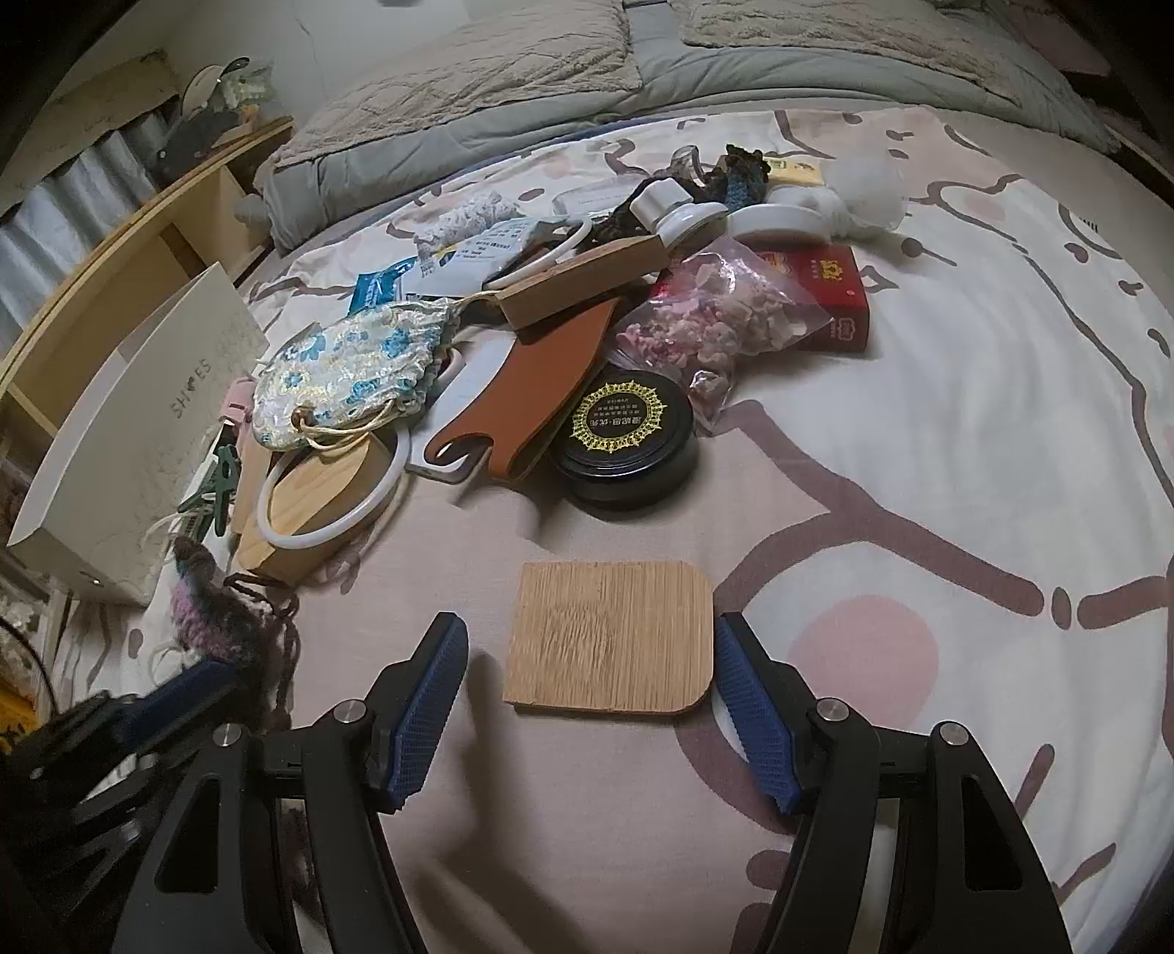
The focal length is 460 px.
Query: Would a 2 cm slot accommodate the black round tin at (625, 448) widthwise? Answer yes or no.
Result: no
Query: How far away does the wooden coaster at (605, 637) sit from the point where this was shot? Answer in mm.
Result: About 114 mm.
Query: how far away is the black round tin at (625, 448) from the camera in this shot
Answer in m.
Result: The depth is 0.133 m.
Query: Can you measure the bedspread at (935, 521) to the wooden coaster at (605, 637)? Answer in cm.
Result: ~10.2 cm
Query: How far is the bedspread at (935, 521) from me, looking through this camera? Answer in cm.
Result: Depth: 10.5 cm.
